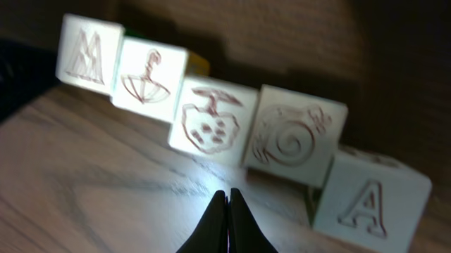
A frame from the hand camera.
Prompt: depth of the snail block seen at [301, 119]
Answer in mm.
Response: approximately 79 millimetres

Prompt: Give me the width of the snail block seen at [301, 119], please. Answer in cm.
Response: approximately 2.9 centimetres

